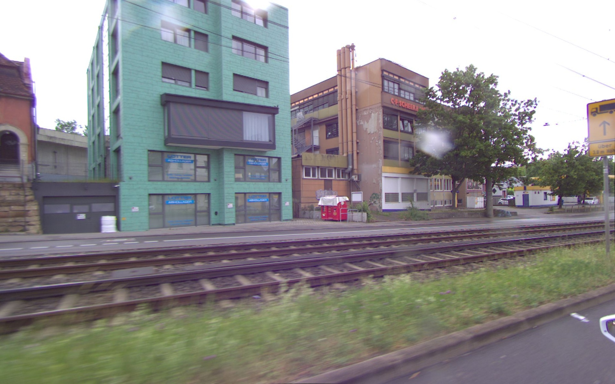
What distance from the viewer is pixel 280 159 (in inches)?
1081

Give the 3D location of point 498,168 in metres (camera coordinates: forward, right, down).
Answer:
(36.22, 21.72, -2.85)

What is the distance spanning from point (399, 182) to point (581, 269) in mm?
30721

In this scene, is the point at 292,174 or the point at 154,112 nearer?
the point at 154,112

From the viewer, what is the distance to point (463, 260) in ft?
24.8

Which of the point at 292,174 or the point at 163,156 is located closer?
the point at 163,156

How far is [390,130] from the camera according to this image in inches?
1367

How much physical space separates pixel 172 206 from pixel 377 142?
69.2 ft

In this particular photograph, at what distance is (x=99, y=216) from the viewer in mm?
20730

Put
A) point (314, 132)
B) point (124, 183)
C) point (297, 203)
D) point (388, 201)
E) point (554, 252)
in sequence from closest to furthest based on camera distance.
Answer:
point (554, 252), point (124, 183), point (297, 203), point (388, 201), point (314, 132)

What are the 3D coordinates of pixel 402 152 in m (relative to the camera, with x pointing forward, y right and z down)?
(36.65, 10.82, -4.70)

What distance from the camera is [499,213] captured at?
34.3 meters

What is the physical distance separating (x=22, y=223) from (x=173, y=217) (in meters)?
8.21

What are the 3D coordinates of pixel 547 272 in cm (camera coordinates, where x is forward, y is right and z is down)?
(566, 426, 135)

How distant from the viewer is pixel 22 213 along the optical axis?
56.3 feet

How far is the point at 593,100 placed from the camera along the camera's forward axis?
7386mm

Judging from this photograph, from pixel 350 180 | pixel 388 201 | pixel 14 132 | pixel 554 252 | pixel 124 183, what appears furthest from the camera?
pixel 350 180

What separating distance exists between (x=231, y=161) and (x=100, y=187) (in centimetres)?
876

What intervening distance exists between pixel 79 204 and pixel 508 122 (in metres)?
35.2

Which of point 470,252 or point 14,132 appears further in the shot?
point 14,132

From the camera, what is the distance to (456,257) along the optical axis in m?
7.62

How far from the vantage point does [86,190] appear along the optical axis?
20166 mm

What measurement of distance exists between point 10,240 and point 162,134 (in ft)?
39.5
